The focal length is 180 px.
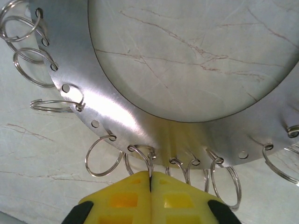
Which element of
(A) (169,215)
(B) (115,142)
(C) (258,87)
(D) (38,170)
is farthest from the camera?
(D) (38,170)

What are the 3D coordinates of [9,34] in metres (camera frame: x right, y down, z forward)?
(-0.070, -0.040, 0.092)

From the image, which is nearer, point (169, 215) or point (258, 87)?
point (169, 215)

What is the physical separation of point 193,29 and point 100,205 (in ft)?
0.249

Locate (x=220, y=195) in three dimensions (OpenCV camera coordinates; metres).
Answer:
(0.042, 0.047, 0.103)

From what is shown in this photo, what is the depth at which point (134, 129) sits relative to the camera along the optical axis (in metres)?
0.097

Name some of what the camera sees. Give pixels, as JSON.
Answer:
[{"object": "keyring", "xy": [112, 138]}]

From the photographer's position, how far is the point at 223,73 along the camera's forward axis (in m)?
0.079

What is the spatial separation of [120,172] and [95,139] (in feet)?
0.084

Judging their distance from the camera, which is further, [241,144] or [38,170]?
[38,170]

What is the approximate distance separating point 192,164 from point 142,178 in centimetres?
3.0

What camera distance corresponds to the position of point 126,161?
108 mm

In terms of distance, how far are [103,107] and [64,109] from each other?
25 millimetres

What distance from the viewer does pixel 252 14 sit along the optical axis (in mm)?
70

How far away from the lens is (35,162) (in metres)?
0.123

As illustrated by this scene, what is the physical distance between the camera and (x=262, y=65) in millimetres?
75

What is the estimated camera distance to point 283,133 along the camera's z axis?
3.24 inches

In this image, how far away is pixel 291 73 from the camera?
0.243ft
